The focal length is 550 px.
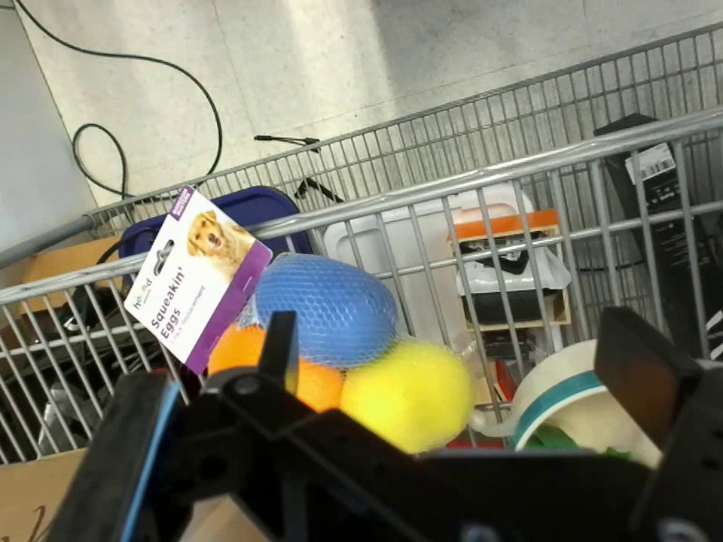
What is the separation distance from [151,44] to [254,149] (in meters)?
0.276

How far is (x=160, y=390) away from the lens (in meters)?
0.109

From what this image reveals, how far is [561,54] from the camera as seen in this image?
89.6 cm

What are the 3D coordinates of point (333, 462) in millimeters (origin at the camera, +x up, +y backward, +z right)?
(-29, -85, -4)

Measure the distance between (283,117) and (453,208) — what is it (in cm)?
46.1

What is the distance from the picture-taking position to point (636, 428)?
12.51 inches

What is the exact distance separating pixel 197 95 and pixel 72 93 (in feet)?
0.890

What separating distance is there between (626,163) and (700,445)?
0.718 metres

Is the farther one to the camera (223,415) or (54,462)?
(54,462)

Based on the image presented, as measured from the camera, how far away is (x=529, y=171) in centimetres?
29.6

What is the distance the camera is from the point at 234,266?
0.334 m

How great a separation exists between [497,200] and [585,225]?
0.865ft

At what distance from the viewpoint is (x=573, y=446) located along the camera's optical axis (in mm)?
320

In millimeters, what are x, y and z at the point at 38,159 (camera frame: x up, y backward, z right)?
(213, -1048, -619)

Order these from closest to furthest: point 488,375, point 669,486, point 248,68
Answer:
point 669,486 → point 488,375 → point 248,68

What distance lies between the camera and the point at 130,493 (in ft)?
0.274

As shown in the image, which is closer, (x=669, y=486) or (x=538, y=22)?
(x=669, y=486)

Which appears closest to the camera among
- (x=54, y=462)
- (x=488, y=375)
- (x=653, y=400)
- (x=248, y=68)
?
(x=653, y=400)

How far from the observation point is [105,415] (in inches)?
4.08

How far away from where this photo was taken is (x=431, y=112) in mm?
863

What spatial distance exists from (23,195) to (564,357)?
1.016 meters

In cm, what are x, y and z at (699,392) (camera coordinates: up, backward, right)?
(-2.5, -11.6, 7.0)

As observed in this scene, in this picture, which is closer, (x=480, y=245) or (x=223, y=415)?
(x=223, y=415)
